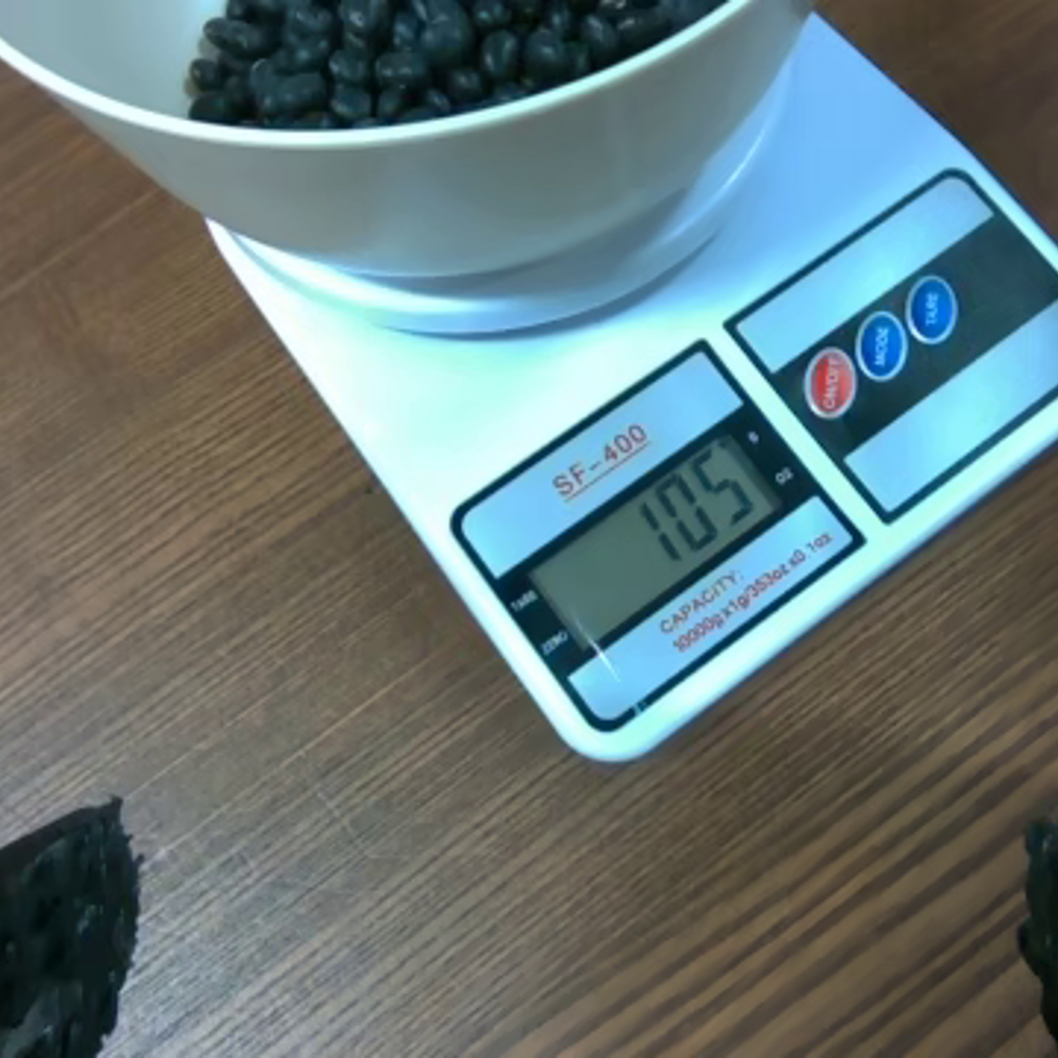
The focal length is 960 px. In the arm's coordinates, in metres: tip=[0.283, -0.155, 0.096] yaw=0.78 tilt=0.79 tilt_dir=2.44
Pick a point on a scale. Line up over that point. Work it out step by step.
Scale: pixel (674, 421)
Spot straight below the gripper: (647, 865)
Offset right in the picture: about 0.007 m
Offset up in the picture: about 0.088 m
Picture right, in the arm's axes = (cos(yaw), sin(yaw)) = (cos(0.78), sin(0.78)) = (0.711, 0.703)
Picture up, in the arm's axes = (-sin(yaw), cos(yaw)) = (-0.703, 0.711)
Move = offset right * picture right + offset up * picture up = 0.007 * (0.711, 0.703) + 0.088 * (-0.703, 0.711) = (-0.057, 0.067) m
New position = tip + move = (0.283, -0.155) + (-0.057, 0.067) = (0.226, -0.088) m
Length of the move = sqrt((-0.057)^2 + 0.067^2) = 0.088 m
Lined up already (within 0.02 m)? 0.088 >= 0.02, so no
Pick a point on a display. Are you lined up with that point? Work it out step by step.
Display: pixel (700, 504)
Spot straight below the gripper: (647, 865)
Offset right in the picture: about 0.012 m
Offset up in the picture: about 0.071 m
Picture right, in the arm's axes = (cos(yaw), sin(yaw)) = (cos(0.78), sin(0.78)) = (0.711, 0.703)
Picture up, in the arm's axes = (-sin(yaw), cos(yaw)) = (-0.703, 0.711)
Move = offset right * picture right + offset up * picture up = 0.012 * (0.711, 0.703) + 0.071 * (-0.703, 0.711) = (-0.041, 0.059) m
New position = tip + move = (0.283, -0.155) + (-0.041, 0.059) = (0.242, -0.096) m
Length of the move = sqrt((-0.041)^2 + 0.059^2) = 0.072 m
Lined up (within 0.02 m)? 0.072 >= 0.02, so no
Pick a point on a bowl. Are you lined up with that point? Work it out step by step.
Bowl: pixel (471, 192)
Spot straight below the gripper: (647, 865)
Offset right in the picture: about -0.022 m
Offset up in the picture: about 0.096 m
Picture right, in the arm's axes = (cos(yaw), sin(yaw)) = (cos(0.78), sin(0.78)) = (0.711, 0.703)
Picture up, in the arm's axes = (-sin(yaw), cos(yaw)) = (-0.703, 0.711)
Move = offset right * picture right + offset up * picture up = -0.022 * (0.711, 0.703) + 0.096 * (-0.703, 0.711) = (-0.083, 0.053) m
New position = tip + move = (0.283, -0.155) + (-0.083, 0.053) = (0.200, -0.102) m
Length of the move = sqrt((-0.083)^2 + 0.053^2) = 0.098 m
Lined up (within 0.02 m)? 0.098 >= 0.02, so no
